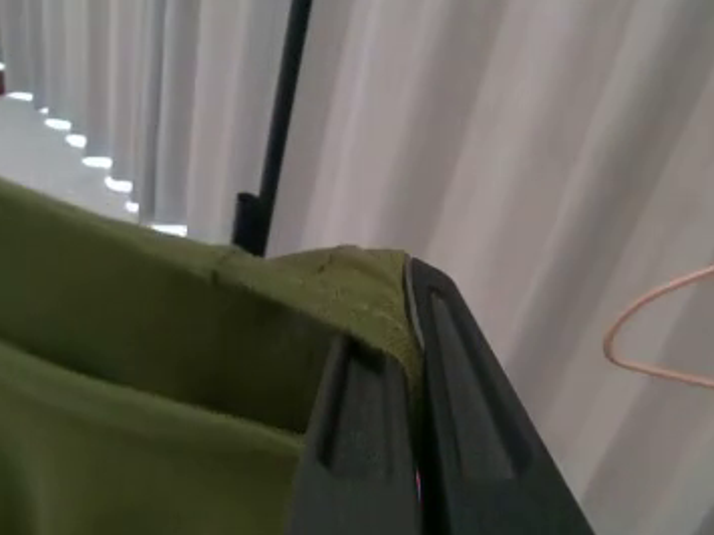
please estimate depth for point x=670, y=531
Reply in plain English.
Measured from the camera, point x=670, y=531 is 1.15 metres away.
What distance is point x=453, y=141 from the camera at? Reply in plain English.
The camera is separated from point x=453, y=141 by 1.38 metres.
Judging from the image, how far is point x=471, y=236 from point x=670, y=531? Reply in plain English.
In the real scene, point x=471, y=236 and point x=670, y=531 are separated by 0.67 metres, point to point.
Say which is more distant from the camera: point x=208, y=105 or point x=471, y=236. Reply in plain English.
When point x=208, y=105 and point x=471, y=236 are compared by camera distance, the farther is point x=208, y=105.
